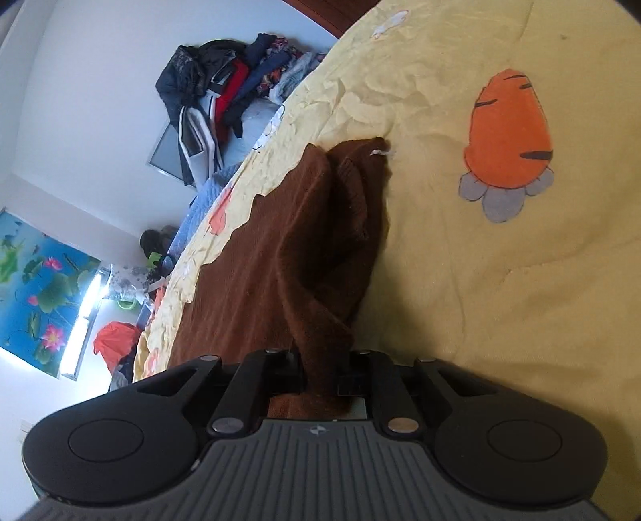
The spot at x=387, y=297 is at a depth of 0.132 metres.
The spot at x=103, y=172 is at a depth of 2.212 metres.
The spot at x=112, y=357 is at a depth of 1.286 metres.
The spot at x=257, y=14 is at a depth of 1.541 metres.
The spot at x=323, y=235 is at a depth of 0.153 metres.
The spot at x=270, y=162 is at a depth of 0.398 metres.
